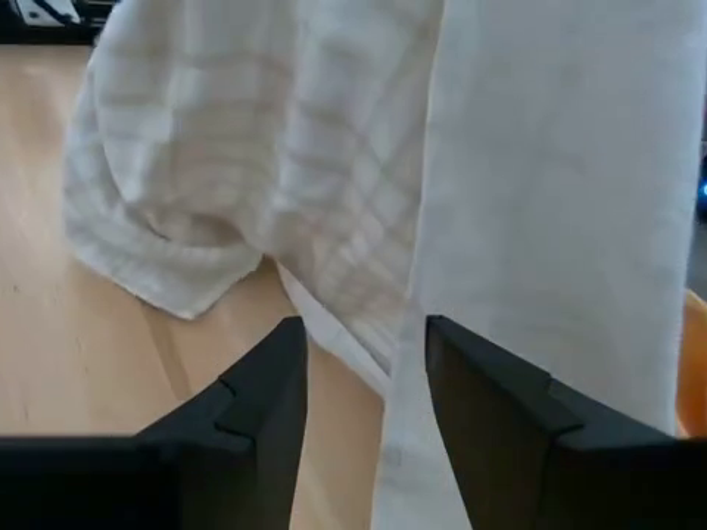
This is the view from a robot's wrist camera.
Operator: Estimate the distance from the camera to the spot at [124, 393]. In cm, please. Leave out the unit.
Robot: 26.1
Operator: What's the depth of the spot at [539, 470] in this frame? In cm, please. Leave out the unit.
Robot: 6.3
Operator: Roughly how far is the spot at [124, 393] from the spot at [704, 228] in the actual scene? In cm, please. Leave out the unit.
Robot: 273.4
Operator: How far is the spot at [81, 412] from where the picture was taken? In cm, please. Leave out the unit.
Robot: 24.7
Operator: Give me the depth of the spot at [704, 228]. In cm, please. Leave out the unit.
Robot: 232.9
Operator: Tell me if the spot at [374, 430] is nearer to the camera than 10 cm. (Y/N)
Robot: N
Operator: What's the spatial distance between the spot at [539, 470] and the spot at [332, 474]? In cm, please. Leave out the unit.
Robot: 22.8
